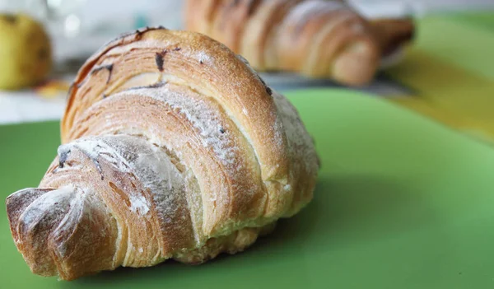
| the croissant at pixel 165,160 real width | 85 millimetres |
